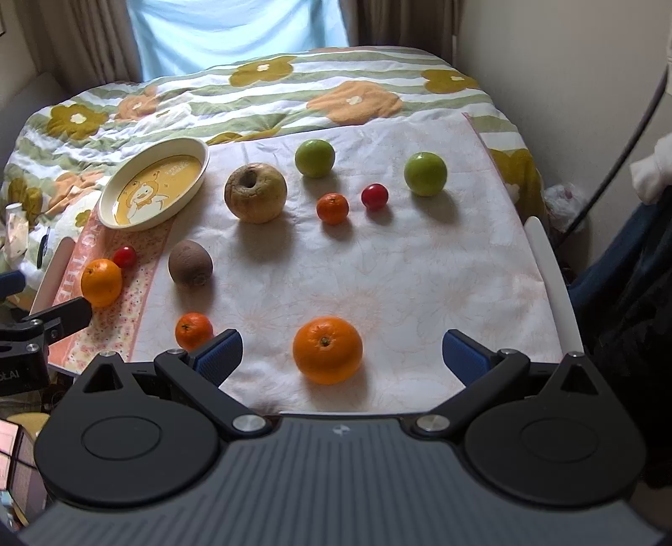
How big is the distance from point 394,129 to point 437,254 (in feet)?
0.81

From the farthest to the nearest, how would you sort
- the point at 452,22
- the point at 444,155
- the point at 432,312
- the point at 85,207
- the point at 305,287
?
the point at 452,22
the point at 85,207
the point at 444,155
the point at 305,287
the point at 432,312

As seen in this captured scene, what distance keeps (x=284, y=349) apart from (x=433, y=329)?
14.1 cm

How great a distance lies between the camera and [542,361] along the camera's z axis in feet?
0.77

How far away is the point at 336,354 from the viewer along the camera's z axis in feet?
0.77

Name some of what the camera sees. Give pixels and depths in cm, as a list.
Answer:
- white cloth (399, 260): 33.0 cm
- kiwi (190, 263): 30.2 cm
- large apple (255, 193): 32.5 cm
- white rail (554, 277): 27.2 cm
- empty cream plate (197, 179): 37.6 cm

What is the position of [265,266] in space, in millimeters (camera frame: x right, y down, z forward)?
(-81, 8, 334)

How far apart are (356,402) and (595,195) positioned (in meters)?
0.62

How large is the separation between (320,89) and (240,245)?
2.641 feet

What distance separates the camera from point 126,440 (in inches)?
1.68

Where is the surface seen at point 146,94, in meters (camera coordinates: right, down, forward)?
(-0.865, -0.738, 1.062)

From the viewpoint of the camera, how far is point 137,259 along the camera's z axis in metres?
0.35

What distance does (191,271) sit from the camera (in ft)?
0.98

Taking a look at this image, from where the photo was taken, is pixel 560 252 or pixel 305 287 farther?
pixel 560 252

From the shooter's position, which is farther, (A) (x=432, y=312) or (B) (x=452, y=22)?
(B) (x=452, y=22)

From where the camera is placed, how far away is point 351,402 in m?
0.25

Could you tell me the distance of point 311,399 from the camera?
0.820 feet

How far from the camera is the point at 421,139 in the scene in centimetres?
45.2
